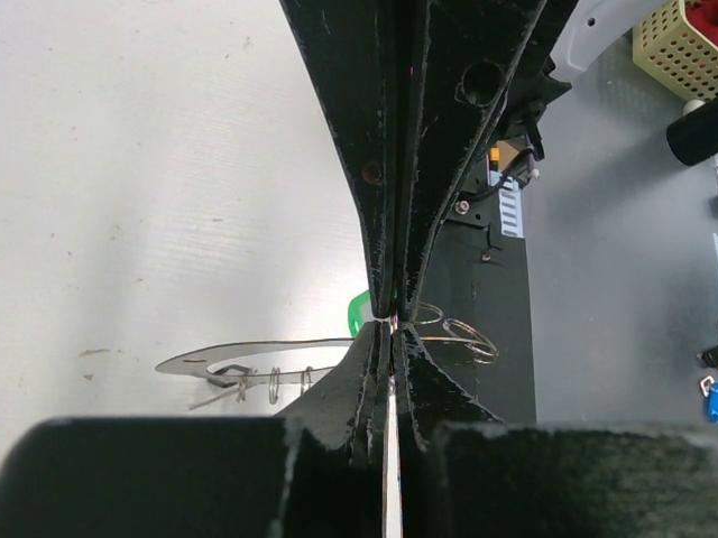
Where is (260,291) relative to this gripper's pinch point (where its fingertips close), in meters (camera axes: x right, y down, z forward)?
(-0.087, -0.002, 0.240)

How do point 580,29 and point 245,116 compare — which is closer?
point 580,29

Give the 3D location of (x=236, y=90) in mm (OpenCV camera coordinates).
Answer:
(-106, -155, 433)

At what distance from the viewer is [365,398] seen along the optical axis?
88mm

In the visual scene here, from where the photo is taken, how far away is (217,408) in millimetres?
352

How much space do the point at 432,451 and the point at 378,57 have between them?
8.1 centimetres

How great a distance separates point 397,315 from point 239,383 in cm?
24.6

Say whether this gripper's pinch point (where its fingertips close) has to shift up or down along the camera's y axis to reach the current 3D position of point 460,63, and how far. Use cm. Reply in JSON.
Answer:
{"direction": "up", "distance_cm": 5.9}

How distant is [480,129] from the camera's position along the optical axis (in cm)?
10.3

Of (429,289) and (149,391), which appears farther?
(429,289)

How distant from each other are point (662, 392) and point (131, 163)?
0.568m

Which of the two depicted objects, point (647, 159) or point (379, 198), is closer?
point (379, 198)

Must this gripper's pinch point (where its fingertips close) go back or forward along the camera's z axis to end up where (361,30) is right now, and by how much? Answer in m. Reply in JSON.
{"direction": "back", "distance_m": 0.055}

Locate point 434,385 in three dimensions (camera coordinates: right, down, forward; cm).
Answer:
(1.5, 2.2, 9.2)

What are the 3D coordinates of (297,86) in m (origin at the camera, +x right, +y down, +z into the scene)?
(-0.056, -0.168, 0.457)

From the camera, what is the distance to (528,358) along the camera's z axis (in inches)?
18.09

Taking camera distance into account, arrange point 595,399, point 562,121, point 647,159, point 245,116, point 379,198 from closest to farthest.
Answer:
1. point 379,198
2. point 245,116
3. point 595,399
4. point 562,121
5. point 647,159

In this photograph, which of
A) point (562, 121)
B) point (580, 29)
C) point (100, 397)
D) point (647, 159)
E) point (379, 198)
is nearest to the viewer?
point (379, 198)

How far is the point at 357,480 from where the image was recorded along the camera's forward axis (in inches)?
1.92

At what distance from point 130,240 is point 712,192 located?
0.741 meters

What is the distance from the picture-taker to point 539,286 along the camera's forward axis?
1.610ft

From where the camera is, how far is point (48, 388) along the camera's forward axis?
12.69 inches

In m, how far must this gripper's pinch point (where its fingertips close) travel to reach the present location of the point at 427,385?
0.056

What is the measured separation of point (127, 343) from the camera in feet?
1.133

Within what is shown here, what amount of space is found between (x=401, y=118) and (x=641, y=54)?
0.718 meters

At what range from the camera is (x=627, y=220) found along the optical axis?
57.2 cm

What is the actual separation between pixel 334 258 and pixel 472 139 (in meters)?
0.318
